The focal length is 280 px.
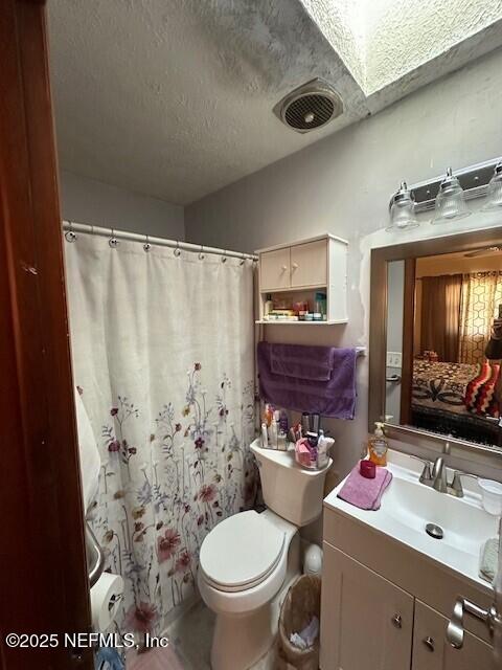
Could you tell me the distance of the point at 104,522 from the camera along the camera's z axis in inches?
46.6

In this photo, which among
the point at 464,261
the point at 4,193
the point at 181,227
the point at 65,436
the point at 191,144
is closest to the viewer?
the point at 4,193

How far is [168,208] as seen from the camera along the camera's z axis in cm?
213

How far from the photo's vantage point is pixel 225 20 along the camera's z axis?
0.84 meters

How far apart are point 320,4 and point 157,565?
7.51 feet

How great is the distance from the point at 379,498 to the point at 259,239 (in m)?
1.47

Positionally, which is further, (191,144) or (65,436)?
(191,144)

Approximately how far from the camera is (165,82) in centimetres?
106

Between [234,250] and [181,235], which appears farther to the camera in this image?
[181,235]

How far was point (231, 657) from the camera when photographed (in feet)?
3.86

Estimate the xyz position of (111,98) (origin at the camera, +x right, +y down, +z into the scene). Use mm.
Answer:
(-571, -964, 1135)

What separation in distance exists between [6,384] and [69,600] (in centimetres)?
36

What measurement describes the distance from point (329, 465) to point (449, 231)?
116cm

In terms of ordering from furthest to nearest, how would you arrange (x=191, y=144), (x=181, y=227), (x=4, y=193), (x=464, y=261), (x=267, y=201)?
(x=181, y=227) > (x=267, y=201) > (x=191, y=144) > (x=464, y=261) > (x=4, y=193)

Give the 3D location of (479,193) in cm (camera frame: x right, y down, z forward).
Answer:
(84, -52, 101)

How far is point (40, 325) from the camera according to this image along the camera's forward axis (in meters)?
0.38

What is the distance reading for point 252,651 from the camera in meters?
1.22

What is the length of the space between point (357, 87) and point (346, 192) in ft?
1.27

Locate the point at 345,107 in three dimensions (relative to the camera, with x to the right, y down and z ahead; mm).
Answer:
(409, -983, 1199)

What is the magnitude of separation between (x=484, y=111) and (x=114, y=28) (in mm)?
1288

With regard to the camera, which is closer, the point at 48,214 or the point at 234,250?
the point at 48,214

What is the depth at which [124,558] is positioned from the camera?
1257mm

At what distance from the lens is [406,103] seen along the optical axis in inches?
45.6
